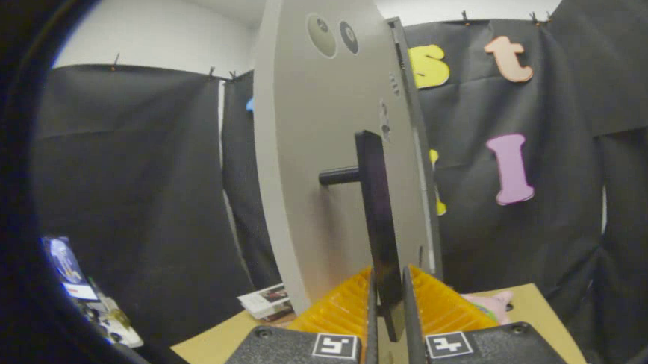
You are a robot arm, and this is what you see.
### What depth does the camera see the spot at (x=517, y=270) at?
It's 77.5 centimeters away.

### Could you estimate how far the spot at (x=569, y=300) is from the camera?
It's 62.0 centimeters away.

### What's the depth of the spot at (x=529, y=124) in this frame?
I'd say 71.4 centimeters.

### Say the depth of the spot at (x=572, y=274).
Approximately 62.5 centimeters.

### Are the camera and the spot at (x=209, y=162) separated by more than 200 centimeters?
Nope

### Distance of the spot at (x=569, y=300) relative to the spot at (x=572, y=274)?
Just about 22.5 centimeters.

